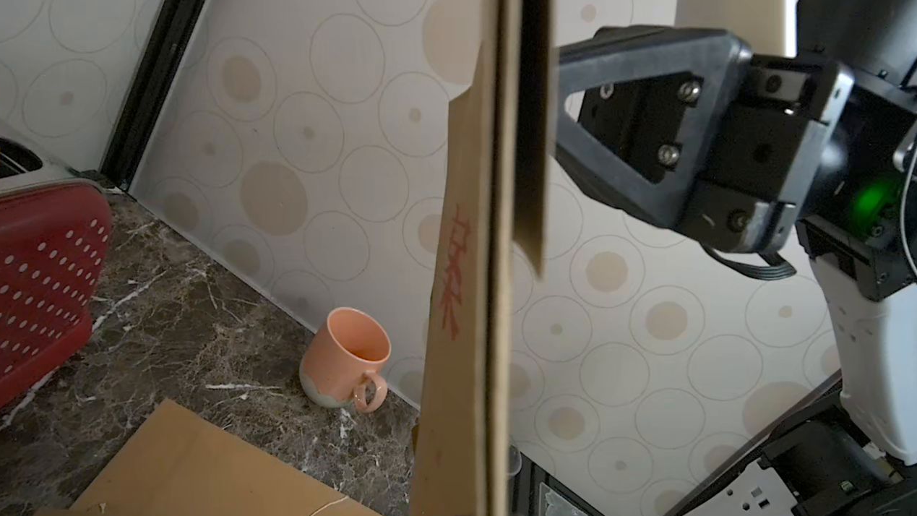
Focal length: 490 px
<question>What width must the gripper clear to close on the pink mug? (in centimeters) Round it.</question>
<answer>10 centimeters</answer>
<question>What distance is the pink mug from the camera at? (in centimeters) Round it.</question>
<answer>58 centimeters</answer>
